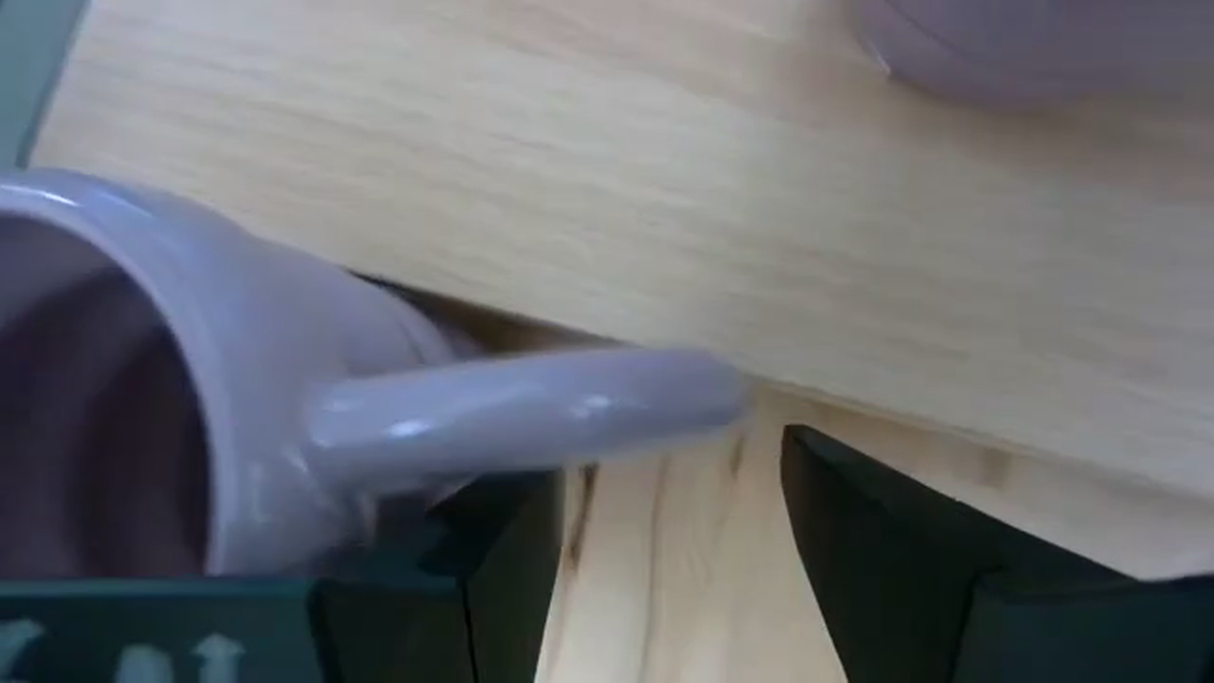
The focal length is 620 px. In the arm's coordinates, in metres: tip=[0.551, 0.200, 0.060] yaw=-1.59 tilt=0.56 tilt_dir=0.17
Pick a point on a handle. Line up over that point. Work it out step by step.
Handle: at (410, 429)
Where the gripper would land: (674, 459)
Gap right in the image ≈ -0.024 m
Gap up in the image ≈ 0.001 m
Image right, in the arm's axes = (cos(yaw), sin(yaw)) = (cos(-1.59), sin(-1.59)) = (-0.019, -1.000)
Image up, in the arm's axes = (-sin(yaw), cos(yaw)) = (1.000, -0.019)
Move = gap right × image right + gap up × image up = -0.024 × (-0.019, -1.000) + 0.001 × (1.000, -0.019) = (0.001, 0.024) m
New position = tip + move = (0.551, 0.200) + (0.001, 0.024) = (0.552, 0.224) m
Length of the move = √(0.001² + 0.024²) = 0.024 m
Lined up to begin with (within 0.02 m)? 0.024 ≥ 0.02, so no
